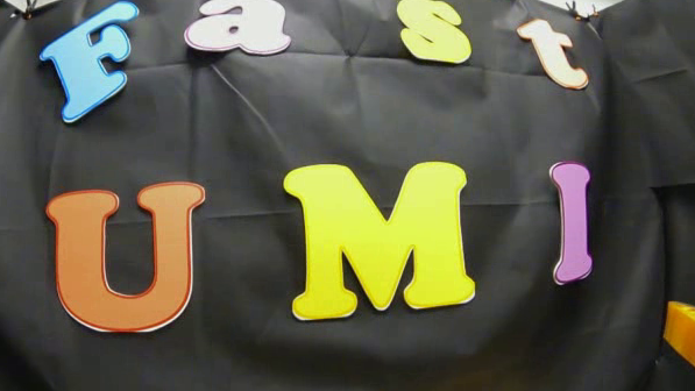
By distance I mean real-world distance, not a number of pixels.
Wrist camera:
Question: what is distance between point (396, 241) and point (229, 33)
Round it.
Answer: ~24 inches

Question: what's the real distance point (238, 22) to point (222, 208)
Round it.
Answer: ~20 inches

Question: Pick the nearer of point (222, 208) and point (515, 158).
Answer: point (222, 208)

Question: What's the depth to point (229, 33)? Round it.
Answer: ~29 inches

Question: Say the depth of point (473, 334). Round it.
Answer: ~27 inches

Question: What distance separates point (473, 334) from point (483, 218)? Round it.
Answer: ~11 inches

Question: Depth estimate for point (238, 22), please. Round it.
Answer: ~30 inches

